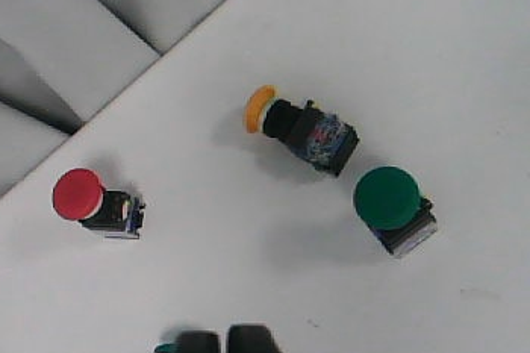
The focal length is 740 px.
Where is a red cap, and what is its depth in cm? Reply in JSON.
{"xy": [79, 191], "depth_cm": 52.2}
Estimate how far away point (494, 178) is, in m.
0.493
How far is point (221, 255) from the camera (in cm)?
55.1
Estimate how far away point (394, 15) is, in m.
0.556
